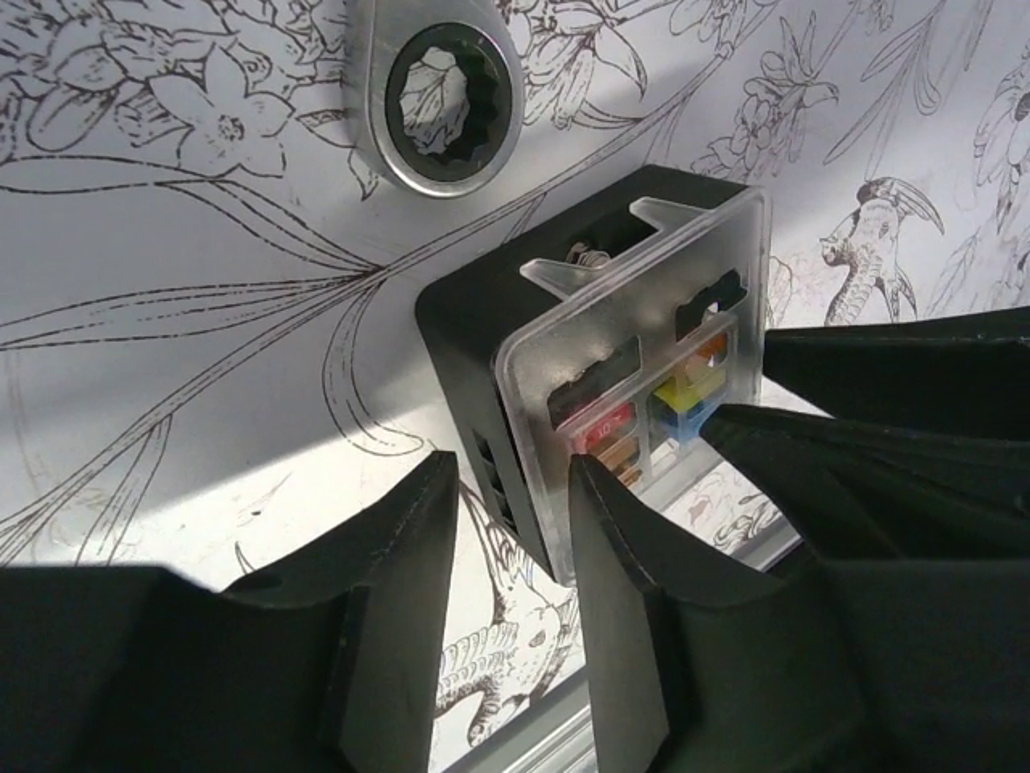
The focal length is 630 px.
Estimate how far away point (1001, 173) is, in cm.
33.7
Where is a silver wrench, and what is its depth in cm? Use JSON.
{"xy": [395, 33], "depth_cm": 10.9}
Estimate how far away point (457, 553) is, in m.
0.198
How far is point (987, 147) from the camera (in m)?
0.311
